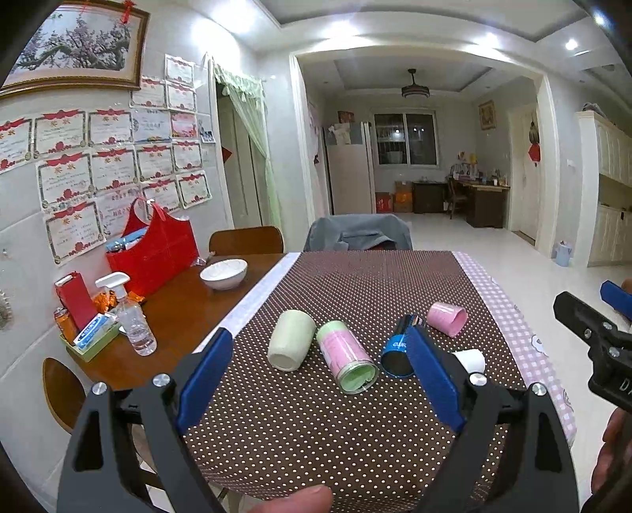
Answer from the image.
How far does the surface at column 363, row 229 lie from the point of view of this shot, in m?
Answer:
The camera is 1.169 m from the surface at column 363, row 229.
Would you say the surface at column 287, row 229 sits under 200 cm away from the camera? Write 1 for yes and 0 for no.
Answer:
0
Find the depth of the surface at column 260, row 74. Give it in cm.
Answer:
Depth: 202.0 cm.
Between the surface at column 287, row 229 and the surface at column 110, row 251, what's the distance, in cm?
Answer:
They're about 205.9 cm apart.
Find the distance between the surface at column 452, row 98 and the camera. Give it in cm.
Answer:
I'd estimate 368.3 cm.
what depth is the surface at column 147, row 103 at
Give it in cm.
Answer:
Its depth is about 82.1 cm.
